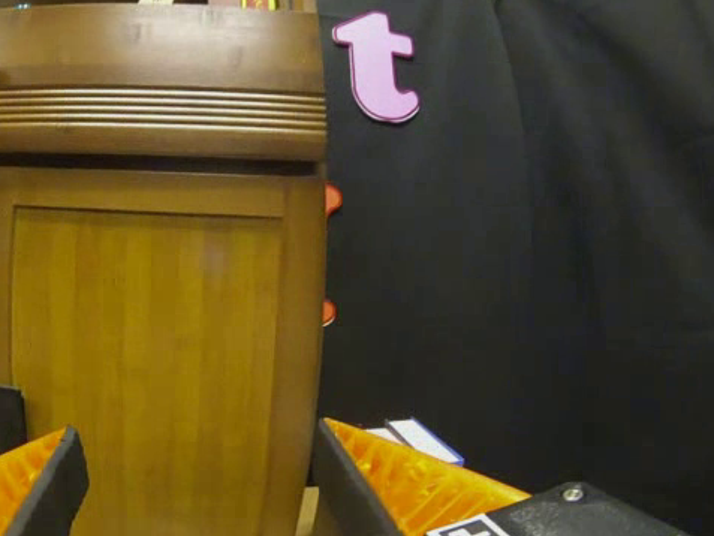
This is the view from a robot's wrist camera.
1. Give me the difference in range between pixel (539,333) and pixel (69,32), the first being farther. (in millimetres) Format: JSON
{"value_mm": 759}
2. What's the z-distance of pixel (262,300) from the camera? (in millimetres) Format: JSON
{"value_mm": 382}
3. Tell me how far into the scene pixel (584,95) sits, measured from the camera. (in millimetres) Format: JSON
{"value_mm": 980}
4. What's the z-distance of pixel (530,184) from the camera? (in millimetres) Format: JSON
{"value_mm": 1105}
